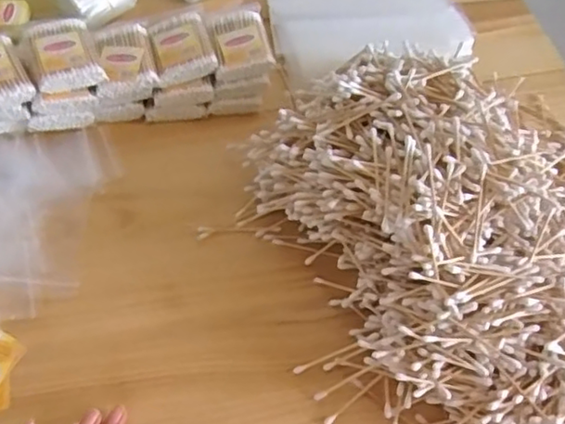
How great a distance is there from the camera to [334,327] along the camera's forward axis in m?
0.51

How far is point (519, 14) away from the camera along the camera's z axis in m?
0.74

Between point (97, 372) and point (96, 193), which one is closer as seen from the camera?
point (97, 372)

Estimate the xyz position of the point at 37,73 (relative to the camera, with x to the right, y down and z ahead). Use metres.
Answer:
(-0.216, -0.122, 0.555)

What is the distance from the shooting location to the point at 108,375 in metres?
0.48

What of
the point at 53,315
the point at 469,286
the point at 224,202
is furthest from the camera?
the point at 224,202

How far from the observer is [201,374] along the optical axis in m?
0.49

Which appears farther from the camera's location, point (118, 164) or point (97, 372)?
point (118, 164)

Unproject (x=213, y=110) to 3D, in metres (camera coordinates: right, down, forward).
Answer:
(-0.067, -0.099, 0.616)

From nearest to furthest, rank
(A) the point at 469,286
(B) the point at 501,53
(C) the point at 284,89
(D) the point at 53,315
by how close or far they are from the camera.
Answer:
(A) the point at 469,286, (D) the point at 53,315, (C) the point at 284,89, (B) the point at 501,53

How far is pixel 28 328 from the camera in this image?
0.49 metres

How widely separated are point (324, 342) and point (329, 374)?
2.7 cm

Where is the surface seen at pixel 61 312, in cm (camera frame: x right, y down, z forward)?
(-17.7, 8.0, 50.3)

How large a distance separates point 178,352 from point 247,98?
25.6 cm

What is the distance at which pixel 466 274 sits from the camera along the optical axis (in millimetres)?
441

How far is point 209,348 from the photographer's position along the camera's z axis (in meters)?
0.50

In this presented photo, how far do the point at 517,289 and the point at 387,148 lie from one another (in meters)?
0.14

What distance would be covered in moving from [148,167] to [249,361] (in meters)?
0.21

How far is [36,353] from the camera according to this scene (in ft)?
1.59

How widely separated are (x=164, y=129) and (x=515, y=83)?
1.192ft

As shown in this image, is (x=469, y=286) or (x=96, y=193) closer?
(x=469, y=286)

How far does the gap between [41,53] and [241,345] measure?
31.1 centimetres

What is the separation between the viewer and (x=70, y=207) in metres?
0.55
